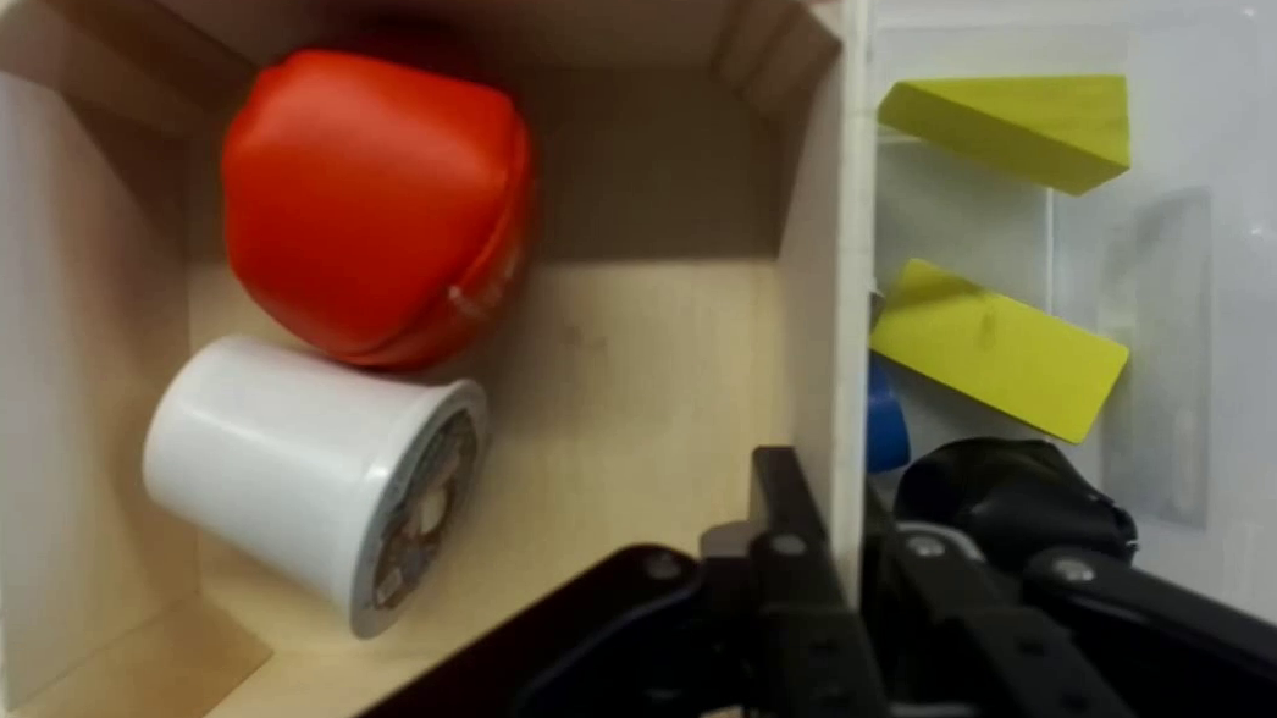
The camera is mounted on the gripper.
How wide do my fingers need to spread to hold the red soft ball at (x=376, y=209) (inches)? ~1.8in
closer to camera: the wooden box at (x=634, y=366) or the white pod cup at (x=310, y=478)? The white pod cup
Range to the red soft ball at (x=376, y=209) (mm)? ~132mm
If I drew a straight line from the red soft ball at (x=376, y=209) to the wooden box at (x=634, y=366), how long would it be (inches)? ~2.5in
